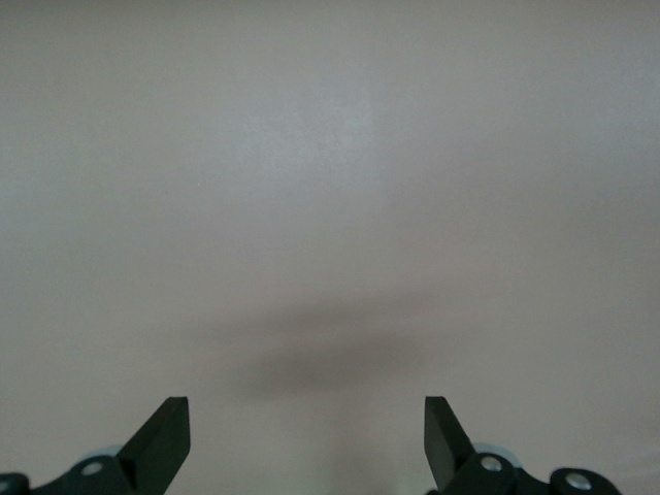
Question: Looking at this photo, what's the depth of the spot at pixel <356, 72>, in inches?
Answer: 22.6

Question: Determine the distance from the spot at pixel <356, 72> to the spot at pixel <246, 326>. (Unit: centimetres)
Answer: 40.8

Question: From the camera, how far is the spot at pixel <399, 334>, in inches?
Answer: 24.4

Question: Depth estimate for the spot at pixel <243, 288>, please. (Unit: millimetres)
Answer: 601

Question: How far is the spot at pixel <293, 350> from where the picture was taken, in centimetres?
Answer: 61.5

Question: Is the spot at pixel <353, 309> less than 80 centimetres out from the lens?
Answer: yes

